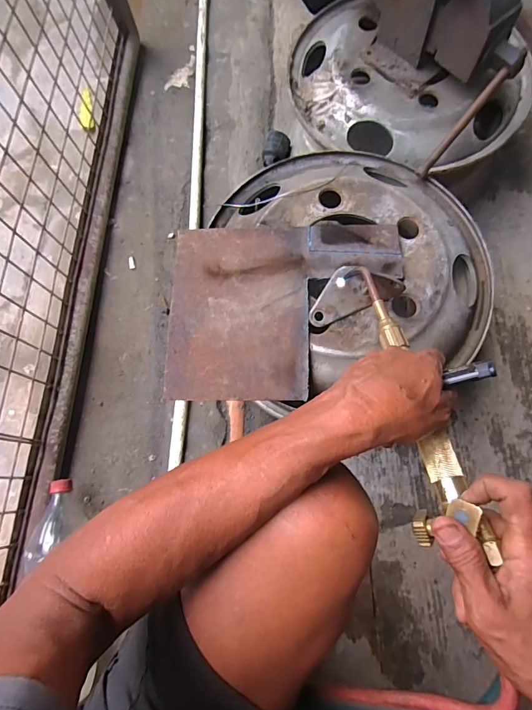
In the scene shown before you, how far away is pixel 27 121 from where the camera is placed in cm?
62.6

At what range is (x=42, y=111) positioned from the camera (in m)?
0.66

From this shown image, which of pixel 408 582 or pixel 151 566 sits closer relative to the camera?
pixel 151 566

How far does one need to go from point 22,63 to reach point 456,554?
866 millimetres

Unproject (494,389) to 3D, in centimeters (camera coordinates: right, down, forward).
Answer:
(42.2, 6.4, 67.1)

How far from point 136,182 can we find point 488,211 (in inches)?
30.68

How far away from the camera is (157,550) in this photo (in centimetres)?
24.0

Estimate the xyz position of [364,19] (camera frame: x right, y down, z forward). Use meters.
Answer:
(0.182, -0.610, 0.701)

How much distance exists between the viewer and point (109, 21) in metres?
0.91

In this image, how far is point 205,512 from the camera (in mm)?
247

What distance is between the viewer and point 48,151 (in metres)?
0.68

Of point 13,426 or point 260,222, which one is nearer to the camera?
point 260,222

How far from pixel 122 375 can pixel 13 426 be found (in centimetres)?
21.6

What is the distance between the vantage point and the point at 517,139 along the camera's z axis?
0.85 metres

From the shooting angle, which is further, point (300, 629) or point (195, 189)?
point (195, 189)

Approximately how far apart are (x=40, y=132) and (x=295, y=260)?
497 mm

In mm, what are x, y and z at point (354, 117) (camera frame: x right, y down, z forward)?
(153, -405, 654)

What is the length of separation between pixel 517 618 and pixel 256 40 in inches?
49.74

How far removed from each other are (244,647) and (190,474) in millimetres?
131

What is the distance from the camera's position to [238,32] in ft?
3.30

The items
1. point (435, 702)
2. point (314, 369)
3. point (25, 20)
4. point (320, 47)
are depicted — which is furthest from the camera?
point (320, 47)

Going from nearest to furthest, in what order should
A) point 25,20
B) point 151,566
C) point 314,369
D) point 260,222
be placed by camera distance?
point 151,566
point 314,369
point 260,222
point 25,20

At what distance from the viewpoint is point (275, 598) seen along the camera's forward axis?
0.25m
